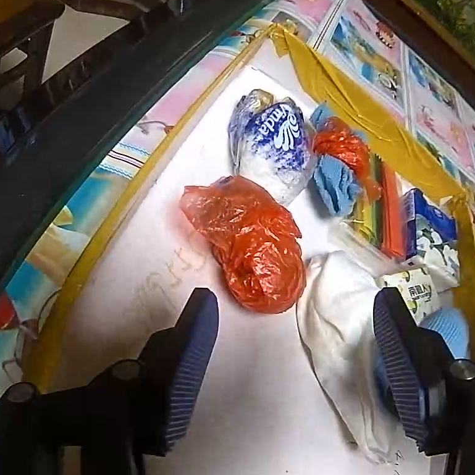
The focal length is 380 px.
2 cm of clearance, enough for the orange plastic bag seen at (253, 235)?
A. Yes
B. No
Answer: B
If you measured the orange plastic bag seen at (253, 235) with a tape, what would you get along its longest side?
A. 12 cm
B. 23 cm
C. 7 cm
D. 43 cm
Answer: C
Can you tell how far the orange plastic bag seen at (253, 235) is from the camera?
A. 24 cm
B. 16 cm
Answer: B
